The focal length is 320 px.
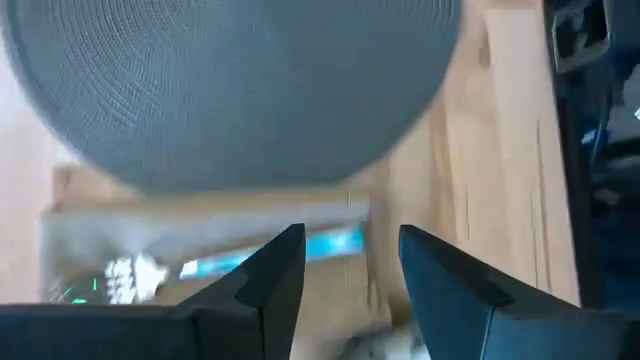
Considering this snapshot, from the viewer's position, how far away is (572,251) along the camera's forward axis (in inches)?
10.65

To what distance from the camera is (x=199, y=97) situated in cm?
25.5

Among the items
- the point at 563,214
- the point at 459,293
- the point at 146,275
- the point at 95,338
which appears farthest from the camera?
the point at 563,214

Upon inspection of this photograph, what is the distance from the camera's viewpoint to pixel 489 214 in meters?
0.267

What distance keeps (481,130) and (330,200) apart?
0.141 meters

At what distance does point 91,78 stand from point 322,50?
0.601 ft

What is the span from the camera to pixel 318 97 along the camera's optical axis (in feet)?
0.857

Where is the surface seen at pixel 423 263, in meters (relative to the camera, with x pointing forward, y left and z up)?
(0.086, -0.027, -0.021)

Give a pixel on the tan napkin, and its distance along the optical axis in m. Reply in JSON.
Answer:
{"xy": [200, 249], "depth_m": 0.236}

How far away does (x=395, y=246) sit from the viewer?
0.255 meters

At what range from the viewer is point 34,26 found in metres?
0.251

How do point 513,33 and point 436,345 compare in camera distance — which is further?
point 513,33

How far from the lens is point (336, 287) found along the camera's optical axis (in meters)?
0.242

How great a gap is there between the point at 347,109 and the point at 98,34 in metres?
0.206

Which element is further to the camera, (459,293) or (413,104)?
(413,104)

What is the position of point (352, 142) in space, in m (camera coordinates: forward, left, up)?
(0.260, -0.024, 0.033)

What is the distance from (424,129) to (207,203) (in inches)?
7.15

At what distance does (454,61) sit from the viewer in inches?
10.77
